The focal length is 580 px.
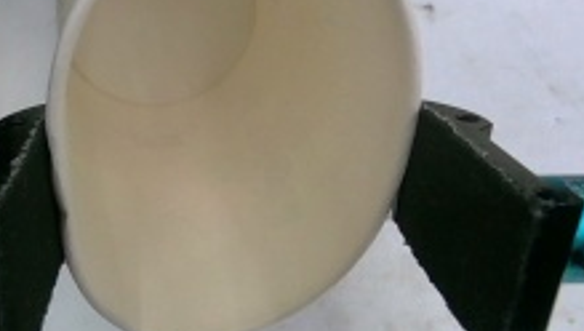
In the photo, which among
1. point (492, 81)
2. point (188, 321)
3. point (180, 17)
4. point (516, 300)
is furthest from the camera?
point (492, 81)

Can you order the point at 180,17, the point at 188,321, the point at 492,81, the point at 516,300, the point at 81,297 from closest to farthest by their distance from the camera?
the point at 516,300 → the point at 188,321 → the point at 180,17 → the point at 81,297 → the point at 492,81

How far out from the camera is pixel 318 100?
11.7cm

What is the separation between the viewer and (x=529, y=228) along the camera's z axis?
75mm

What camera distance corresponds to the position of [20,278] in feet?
0.23

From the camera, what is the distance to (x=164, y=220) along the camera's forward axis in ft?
0.37

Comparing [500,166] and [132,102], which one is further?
[132,102]

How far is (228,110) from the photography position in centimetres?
13.7

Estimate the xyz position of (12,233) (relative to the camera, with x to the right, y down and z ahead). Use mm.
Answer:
(-35, 8, 67)

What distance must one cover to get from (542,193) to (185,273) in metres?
0.06

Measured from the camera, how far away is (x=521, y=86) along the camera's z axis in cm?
30.5

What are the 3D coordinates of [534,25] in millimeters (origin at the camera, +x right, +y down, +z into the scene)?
(127, -75, 337)

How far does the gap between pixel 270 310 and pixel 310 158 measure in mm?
31

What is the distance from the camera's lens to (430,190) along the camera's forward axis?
3.74 inches

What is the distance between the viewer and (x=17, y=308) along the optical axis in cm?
6.9

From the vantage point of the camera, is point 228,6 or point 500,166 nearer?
point 500,166

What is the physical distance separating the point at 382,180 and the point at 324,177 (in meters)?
0.01

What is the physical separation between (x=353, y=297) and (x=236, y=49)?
0.12 metres

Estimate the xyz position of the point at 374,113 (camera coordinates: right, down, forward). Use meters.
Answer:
(0.014, -0.009, 0.105)

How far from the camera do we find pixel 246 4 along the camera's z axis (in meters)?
0.13

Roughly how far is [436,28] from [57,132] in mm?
275
